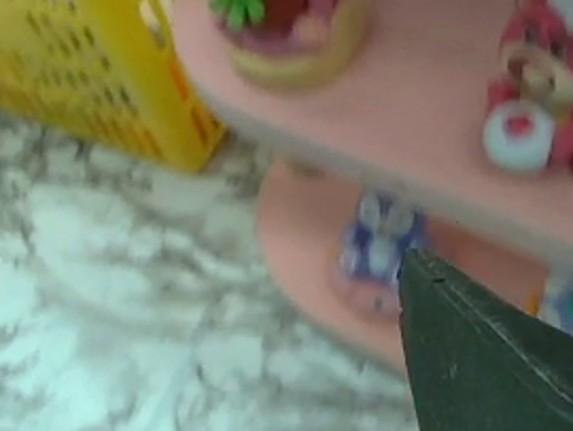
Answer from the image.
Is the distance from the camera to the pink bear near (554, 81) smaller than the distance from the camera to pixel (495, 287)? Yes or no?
yes
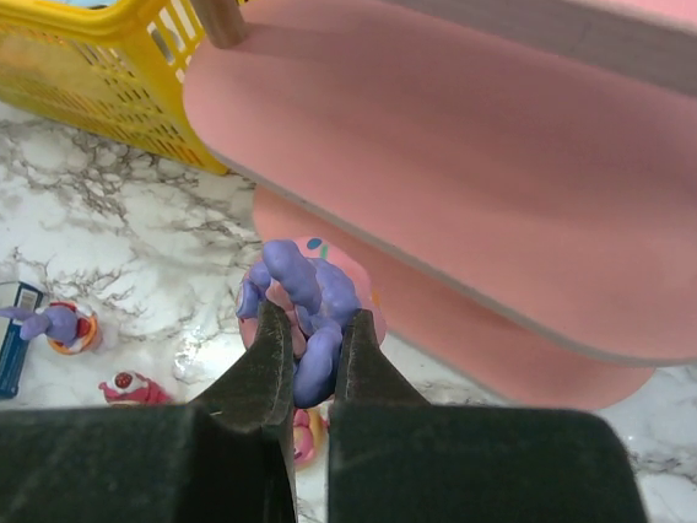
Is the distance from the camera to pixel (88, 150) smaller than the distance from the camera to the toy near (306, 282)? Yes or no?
no
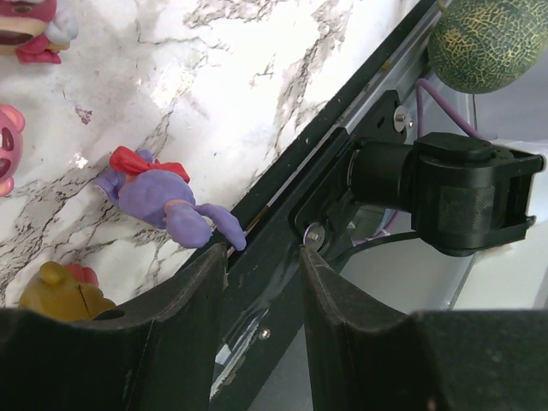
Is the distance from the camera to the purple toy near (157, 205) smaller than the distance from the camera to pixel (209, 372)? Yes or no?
no
